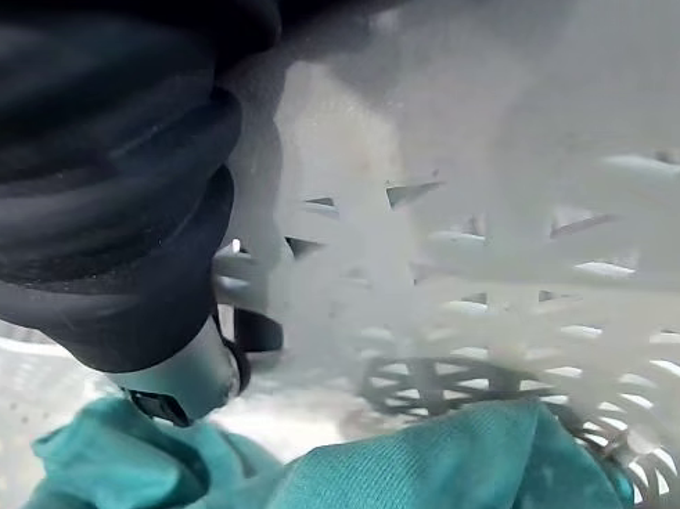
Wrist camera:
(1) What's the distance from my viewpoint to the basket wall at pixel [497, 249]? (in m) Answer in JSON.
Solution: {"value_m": 0.081}
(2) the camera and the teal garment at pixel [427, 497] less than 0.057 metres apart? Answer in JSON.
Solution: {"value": false}
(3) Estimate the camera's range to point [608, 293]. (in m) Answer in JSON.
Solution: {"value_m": 0.087}
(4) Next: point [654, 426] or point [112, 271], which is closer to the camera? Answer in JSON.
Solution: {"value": "point [112, 271]"}
